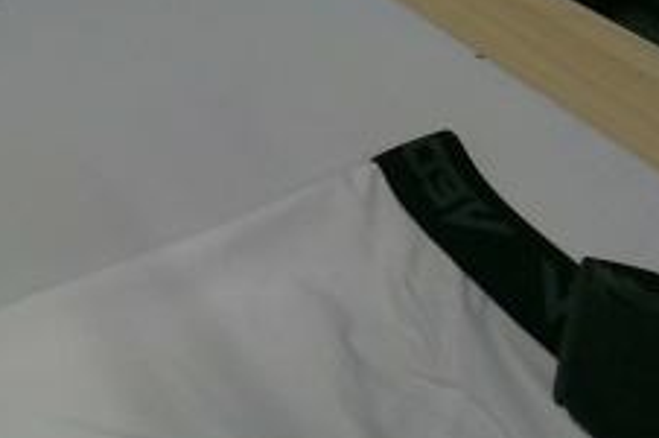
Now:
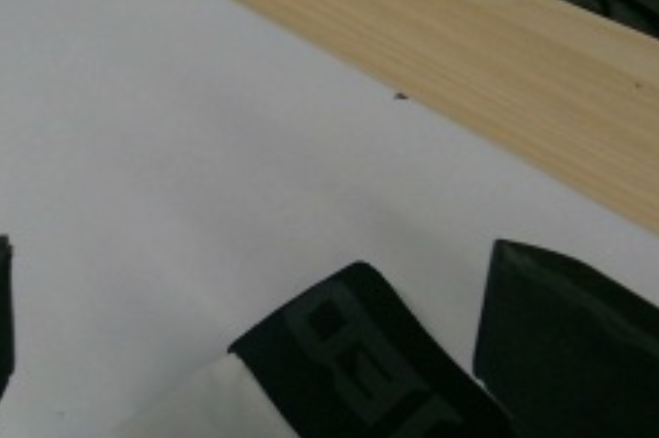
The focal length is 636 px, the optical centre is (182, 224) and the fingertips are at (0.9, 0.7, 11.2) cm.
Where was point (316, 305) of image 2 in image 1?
[420, 145]
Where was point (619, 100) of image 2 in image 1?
[625, 82]
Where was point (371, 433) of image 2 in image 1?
[442, 211]
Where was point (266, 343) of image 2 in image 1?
[391, 160]
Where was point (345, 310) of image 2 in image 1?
[436, 150]
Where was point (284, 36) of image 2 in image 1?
[408, 11]
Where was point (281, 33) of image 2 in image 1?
[407, 9]
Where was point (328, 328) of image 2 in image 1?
[424, 158]
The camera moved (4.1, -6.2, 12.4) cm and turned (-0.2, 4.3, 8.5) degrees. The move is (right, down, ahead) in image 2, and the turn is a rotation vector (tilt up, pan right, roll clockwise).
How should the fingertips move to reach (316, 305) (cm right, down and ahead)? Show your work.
Same point in image 1: (420, 145)
Lens distortion: small
With the camera's turn undone = (420, 145) rotated by (0.2, -4.3, -8.5) degrees = (353, 115)
Parallax in y = 115 - 305 = -190 px
Pixels from centre = 115 - 224 = -109 px
Depth = (focal length · move down - pixels from centre · move ahead) / parallax = (636 · (-6.2) - (-109) · 12.4) / (-190) = (-3943.2 - (-1351.6)) / (-190) = -2591.6 / (-190) = 13.6 cm
Right of the camera = (x - centre x) · depth / focal length = (316 - 182) · 13.6 / 636 = 2.9 cm
Down from the camera = (y - centre y) · depth / focal length = (305 - 224) · 13.6 / 636 = 1.7 cm
Offset = (right, down, depth) - fingertips = (2.9, 1.7, 13.6) - (0.9, 0.7, 11.2) = (2.0, 1.0, 2.4) cm
Would closing now pinch that exact spot? no
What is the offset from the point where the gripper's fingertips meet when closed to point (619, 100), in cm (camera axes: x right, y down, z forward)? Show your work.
Same point in image 1: (625, 82)
Lens distortion: small
With the camera's turn undone = (625, 82) rotated by (0.2, -4.3, -8.5) degrees = (534, 29)
Parallax in x = 534 - 619 = -85 px
Pixels from centre = 534 - 182 = 352 px
Depth = (focal length · move right - pixels from centre · move ahead) / parallax = (636 · 4.1 - 352 · 12.4) / (-85) = (2607.6 - 4364.8) / (-85) = -1757.2 / (-85) = 20.7 cm
Right of the camera ≈ 14.4 cm
Down from the camera ≈ -4.1 cm
Offset = (right, down, depth) - fingertips = (14.4, -4.1, 20.7) - (0.9, 0.7, 11.2) = (13.5, -4.8, 9.5) cm
Would closing now pinch that exact spot? no
